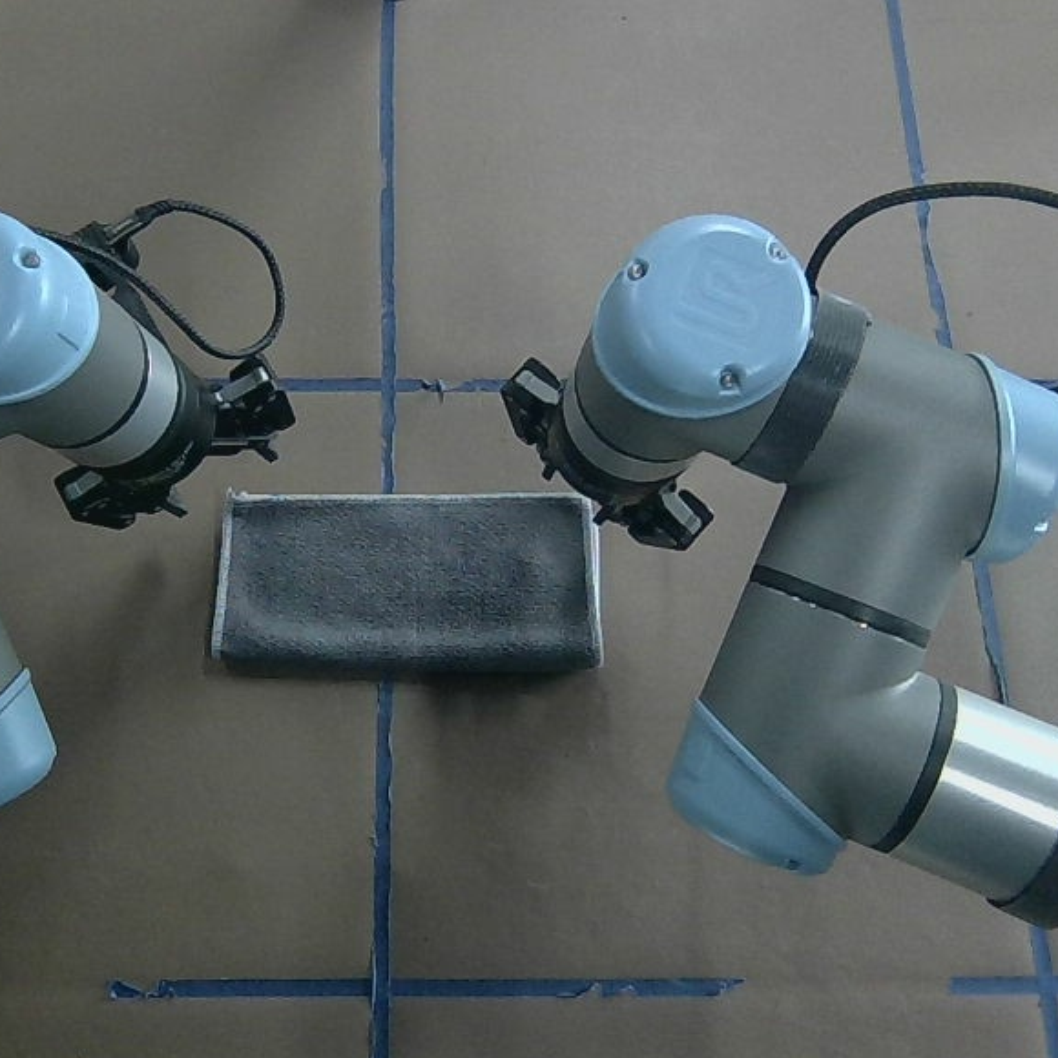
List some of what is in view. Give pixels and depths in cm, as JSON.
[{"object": "pink towel grey back", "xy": [345, 582], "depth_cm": 83.6}]
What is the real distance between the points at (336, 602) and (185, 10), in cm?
51.5
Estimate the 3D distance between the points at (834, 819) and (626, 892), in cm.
29.8
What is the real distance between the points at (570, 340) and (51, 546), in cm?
38.6
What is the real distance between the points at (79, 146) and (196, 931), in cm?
58.6
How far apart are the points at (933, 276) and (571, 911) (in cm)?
53.0
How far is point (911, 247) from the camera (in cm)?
93.7
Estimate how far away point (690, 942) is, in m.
0.767
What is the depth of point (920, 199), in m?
0.954
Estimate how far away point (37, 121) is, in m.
0.975
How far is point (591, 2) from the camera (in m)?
1.021
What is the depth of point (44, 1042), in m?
0.741
